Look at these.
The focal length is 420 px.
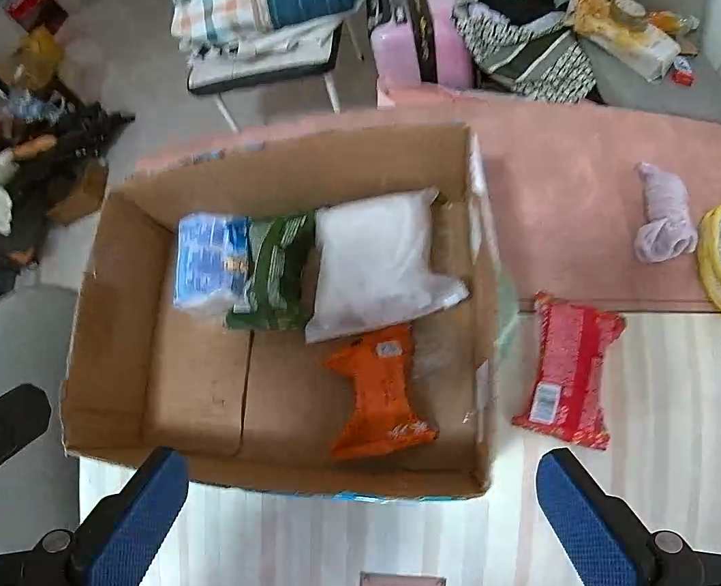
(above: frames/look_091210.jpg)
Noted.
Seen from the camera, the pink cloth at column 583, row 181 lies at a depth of 0.376 m.
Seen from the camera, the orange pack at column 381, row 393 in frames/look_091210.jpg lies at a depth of 0.303 m.
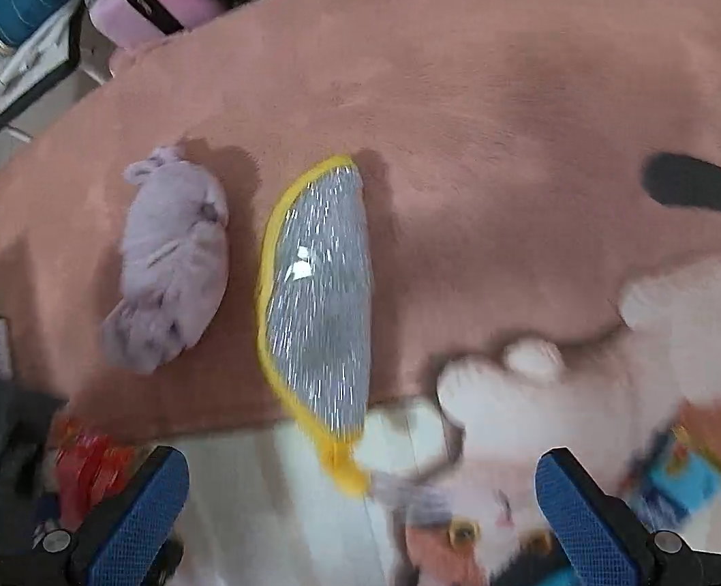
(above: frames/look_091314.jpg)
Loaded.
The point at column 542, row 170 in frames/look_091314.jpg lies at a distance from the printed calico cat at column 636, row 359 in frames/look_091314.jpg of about 0.106 m.
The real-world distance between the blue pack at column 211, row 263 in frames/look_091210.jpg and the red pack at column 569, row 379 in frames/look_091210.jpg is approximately 0.333 m.
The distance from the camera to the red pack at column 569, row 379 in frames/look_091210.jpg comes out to 0.295 m.
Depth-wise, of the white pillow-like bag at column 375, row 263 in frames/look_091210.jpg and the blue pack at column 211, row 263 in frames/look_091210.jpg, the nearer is the white pillow-like bag.
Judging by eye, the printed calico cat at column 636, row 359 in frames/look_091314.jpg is 0.179 m from the camera.
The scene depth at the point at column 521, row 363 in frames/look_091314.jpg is 0.190 m.
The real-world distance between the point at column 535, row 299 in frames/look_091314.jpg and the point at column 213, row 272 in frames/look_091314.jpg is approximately 0.152 m.
